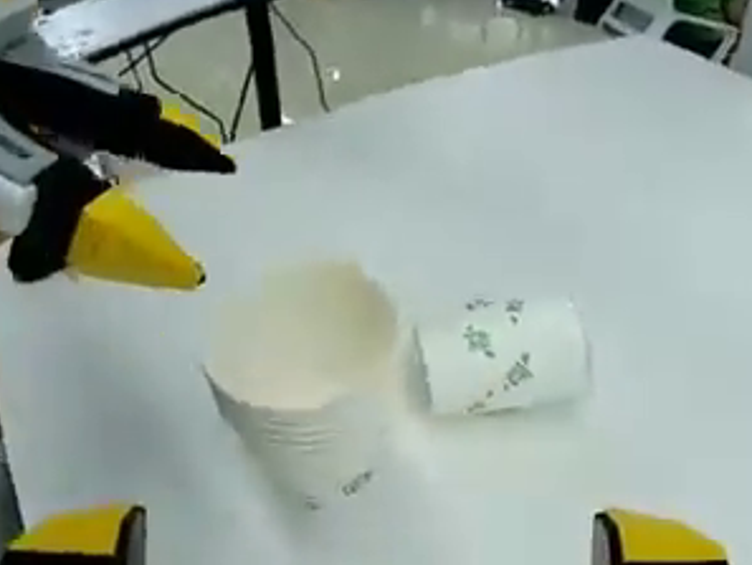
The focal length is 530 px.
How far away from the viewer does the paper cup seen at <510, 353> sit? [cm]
Estimated at 25.1 centimeters.
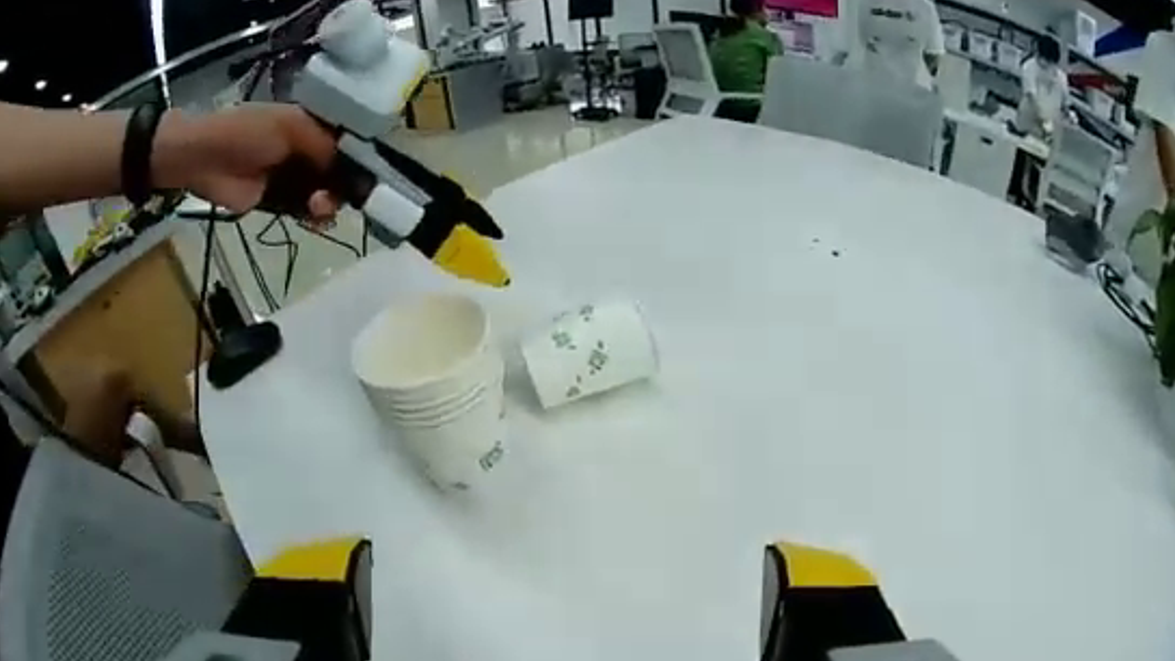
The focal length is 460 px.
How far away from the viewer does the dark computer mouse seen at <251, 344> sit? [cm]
Estimated at 39.8 centimeters.
